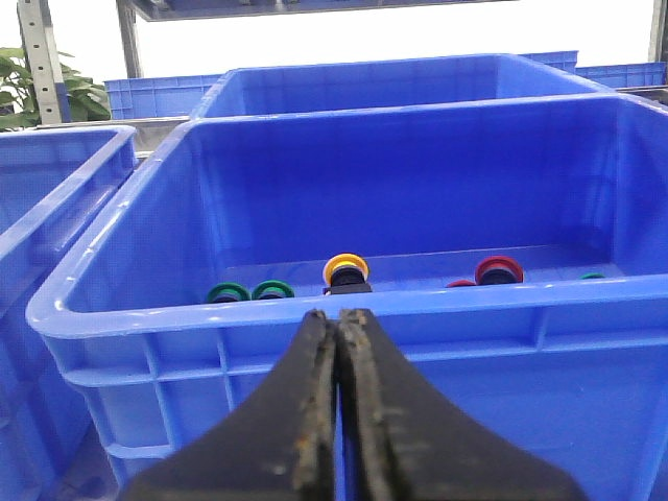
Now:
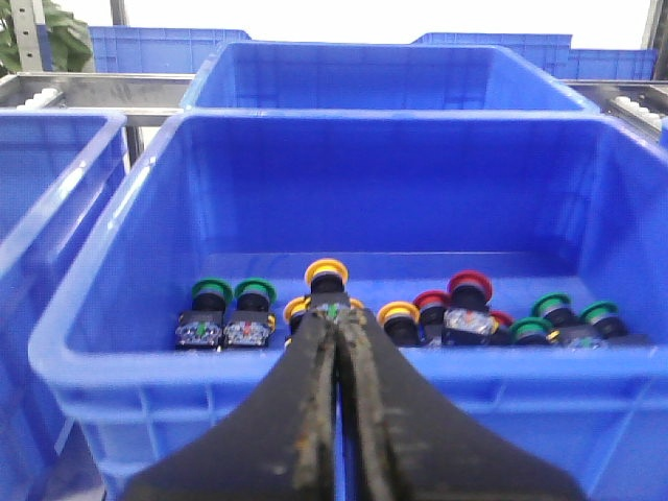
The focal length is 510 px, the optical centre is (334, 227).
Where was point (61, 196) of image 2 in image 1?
[68, 191]
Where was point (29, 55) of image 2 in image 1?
[49, 110]
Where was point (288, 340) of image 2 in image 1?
hidden
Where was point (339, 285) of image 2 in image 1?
[360, 277]
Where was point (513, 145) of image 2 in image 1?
[528, 130]
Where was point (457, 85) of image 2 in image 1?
[466, 94]
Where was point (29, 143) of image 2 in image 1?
[42, 162]
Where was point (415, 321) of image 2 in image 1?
hidden
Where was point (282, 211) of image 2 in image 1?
[297, 216]
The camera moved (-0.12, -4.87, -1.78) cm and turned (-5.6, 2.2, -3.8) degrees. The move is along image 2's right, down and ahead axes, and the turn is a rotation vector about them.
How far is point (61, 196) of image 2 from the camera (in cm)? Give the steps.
Same point in image 1: (68, 191)
Lens distortion: small
Corrected for the turn = (68, 191) rotated by (5.6, -2.2, 3.8) degrees = (43, 120)
Shift in y = 120 - 196 = -76 px
Pixels from centre = 120 - 227 = -107 px
Depth = (focal length * move down - pixels from centre * move ahead) / shift = (510 * (-4.87) - (-107) * (-1.78)) / (-76) = (-2483.7 - 190.46) / (-76) = -2674.16 / (-76) = 35.2 cm
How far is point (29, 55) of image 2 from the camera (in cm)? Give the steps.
Same point in image 1: (49, 110)
Lens distortion: small
Corrected for the turn = (49, 110) rotated by (5.6, -2.2, 3.8) degrees = (24, 32)
Shift in y = 32 - 55 = -23 px
Pixels from centre = 32 - 227 = -195 px
Depth = (focal length * move down - pixels from centre * move ahead) / shift = (510 * (-4.87) - (-195) * (-1.78)) / (-23) = (-2483.7 - 347.1) / (-23) = -2830.8 / (-23) = 123.1 cm
